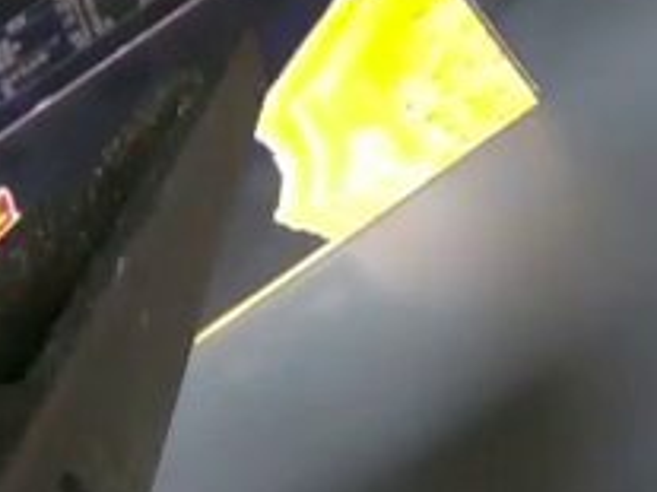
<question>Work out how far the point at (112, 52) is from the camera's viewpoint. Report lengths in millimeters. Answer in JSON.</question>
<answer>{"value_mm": 214}</answer>
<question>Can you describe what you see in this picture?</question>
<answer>A blurry close-up shows a bright yellow shape with straight edges and one ragged side, beside a smooth grey area, with a dark tapering piece on the left and a small patch of red-orange at the left edge.</answer>
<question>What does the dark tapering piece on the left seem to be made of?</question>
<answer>It looks like dark plastic or metal, though the blur makes it hard to be certain.</answer>
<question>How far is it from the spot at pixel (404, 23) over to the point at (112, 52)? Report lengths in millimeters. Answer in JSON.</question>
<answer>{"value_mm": 63}</answer>
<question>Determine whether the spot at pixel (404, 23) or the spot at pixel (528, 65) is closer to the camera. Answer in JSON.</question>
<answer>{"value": "spot at pixel (404, 23)"}</answer>
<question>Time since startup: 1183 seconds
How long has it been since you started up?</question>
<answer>It has been 1183 seconds since I started up.</answer>
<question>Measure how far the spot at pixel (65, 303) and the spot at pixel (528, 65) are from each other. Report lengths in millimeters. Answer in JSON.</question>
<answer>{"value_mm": 217}</answer>
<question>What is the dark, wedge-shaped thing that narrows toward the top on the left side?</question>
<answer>It is probably one of my gripper's fingers.</answer>
